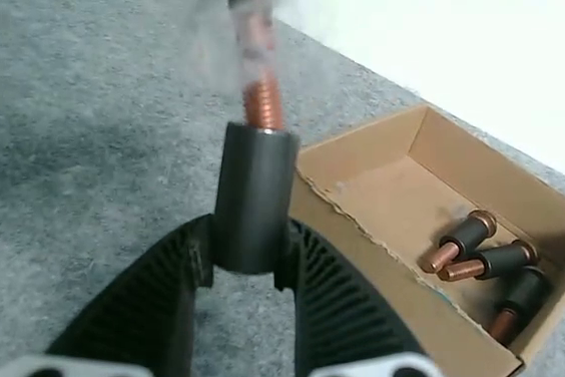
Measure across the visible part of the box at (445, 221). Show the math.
True size ≈ 16.5 cm
Edge pixels: (357, 129), (549, 331)
Apparent size = √((549 - 357)² + (331 - 129)²) = 279 px
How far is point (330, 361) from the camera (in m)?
0.08
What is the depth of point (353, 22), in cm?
51.3
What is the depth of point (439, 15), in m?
0.45
